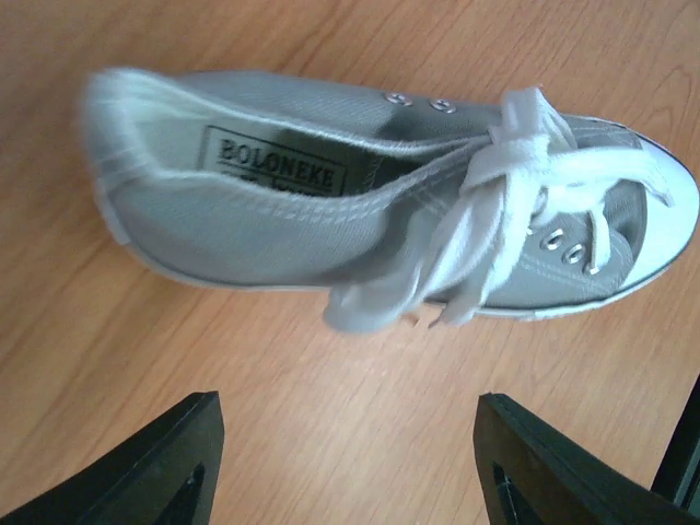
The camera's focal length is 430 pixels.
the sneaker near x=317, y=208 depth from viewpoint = 10.0 cm
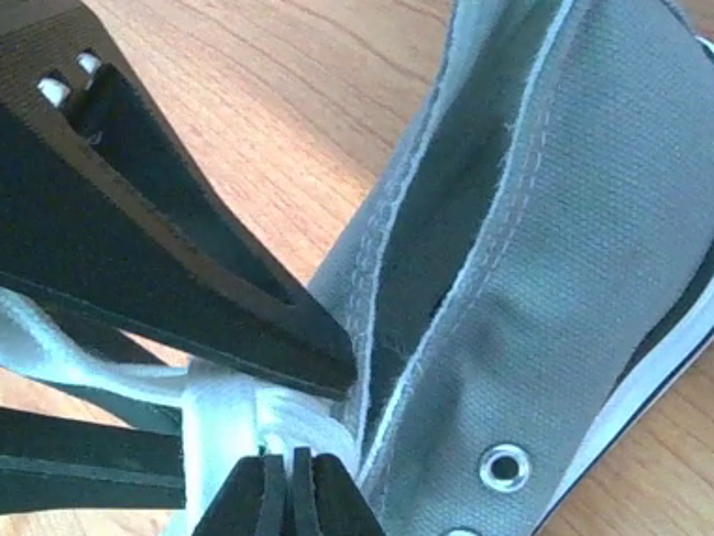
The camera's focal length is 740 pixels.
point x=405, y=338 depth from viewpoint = 13.1 cm
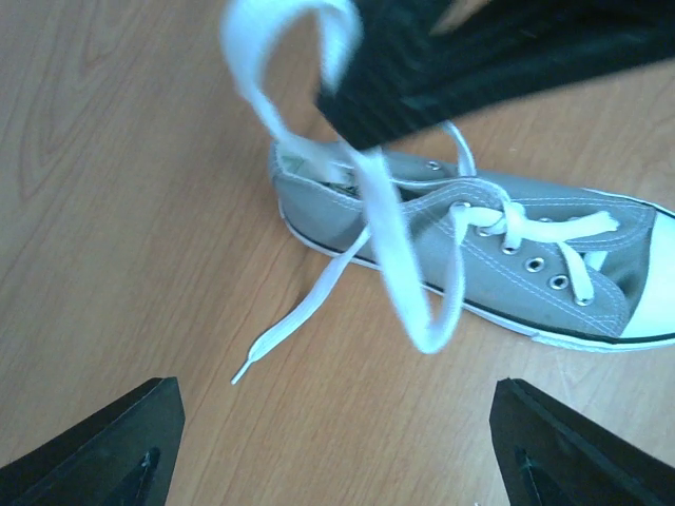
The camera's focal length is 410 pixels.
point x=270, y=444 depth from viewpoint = 25.4 cm
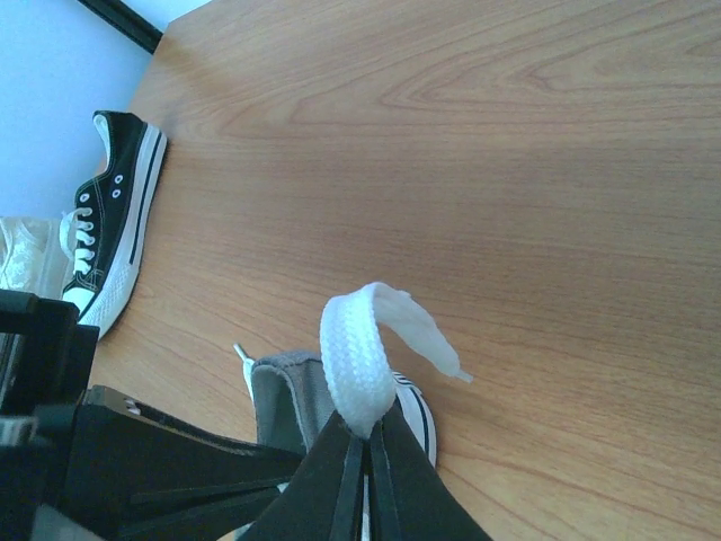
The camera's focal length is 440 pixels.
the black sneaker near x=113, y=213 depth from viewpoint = 42.7 cm
